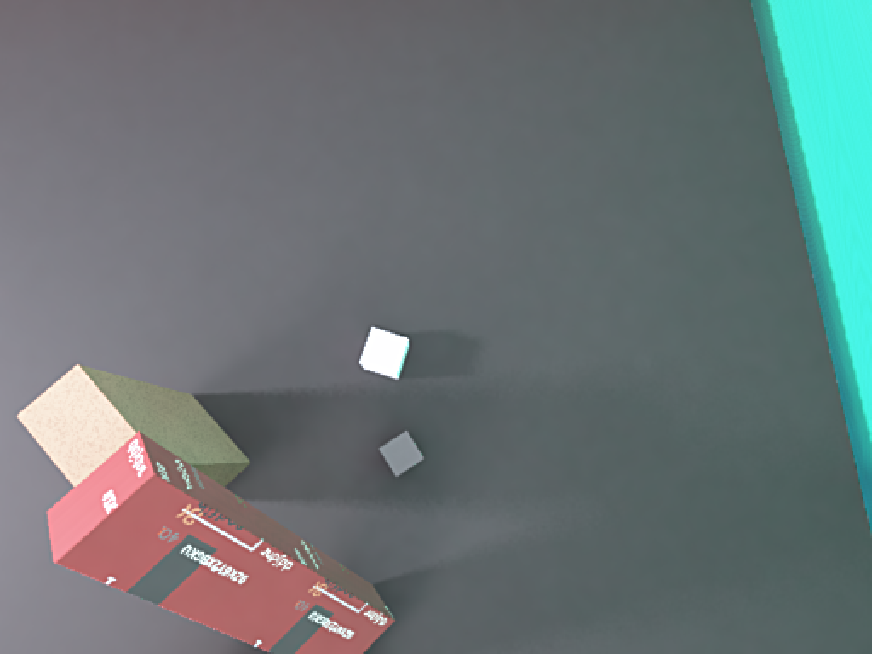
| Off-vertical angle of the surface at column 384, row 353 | 90 deg |
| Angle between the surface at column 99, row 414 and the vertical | 90 deg |
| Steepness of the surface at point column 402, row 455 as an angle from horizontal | 0 deg |
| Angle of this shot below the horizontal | 78 deg |
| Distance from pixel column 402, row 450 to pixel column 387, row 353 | 7.5 cm |
